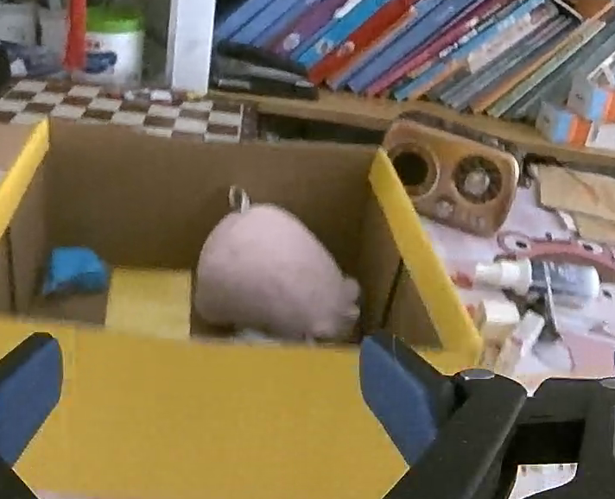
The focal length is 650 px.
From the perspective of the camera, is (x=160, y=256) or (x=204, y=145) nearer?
(x=204, y=145)

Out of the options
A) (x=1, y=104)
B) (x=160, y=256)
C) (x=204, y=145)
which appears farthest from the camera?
(x=1, y=104)

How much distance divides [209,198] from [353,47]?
15.82 inches

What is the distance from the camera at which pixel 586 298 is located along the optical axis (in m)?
0.526

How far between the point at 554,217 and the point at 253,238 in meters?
0.421

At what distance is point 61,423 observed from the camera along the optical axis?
266 millimetres

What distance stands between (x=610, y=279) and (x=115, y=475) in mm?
498

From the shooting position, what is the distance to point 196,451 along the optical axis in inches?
11.11

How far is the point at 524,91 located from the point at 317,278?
0.543 m

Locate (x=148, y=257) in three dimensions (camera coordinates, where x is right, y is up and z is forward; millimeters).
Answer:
(-116, -7, 466)

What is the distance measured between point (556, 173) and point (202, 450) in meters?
0.636

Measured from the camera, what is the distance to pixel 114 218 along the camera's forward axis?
44.6cm

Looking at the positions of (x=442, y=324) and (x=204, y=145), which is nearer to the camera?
(x=442, y=324)

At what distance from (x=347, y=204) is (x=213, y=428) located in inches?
8.85

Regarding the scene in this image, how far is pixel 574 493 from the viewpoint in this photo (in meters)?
0.069

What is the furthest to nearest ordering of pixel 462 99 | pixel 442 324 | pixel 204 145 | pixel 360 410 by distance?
1. pixel 462 99
2. pixel 204 145
3. pixel 442 324
4. pixel 360 410

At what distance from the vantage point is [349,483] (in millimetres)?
311

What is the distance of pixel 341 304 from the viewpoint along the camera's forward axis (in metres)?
0.399

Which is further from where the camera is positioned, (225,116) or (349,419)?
(225,116)

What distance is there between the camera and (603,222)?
0.685 meters

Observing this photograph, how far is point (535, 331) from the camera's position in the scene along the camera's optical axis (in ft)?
1.474

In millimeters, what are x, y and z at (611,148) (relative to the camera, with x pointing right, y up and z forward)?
(413, 125, 796)

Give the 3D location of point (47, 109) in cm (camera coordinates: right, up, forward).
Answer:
(-25.6, 13.7, 59.0)
